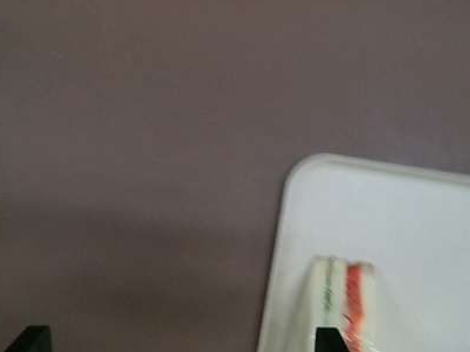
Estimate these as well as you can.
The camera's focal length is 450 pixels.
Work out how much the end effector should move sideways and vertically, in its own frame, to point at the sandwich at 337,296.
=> right by 4.1 in and down by 2.5 in
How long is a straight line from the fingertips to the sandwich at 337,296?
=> 8.7 in
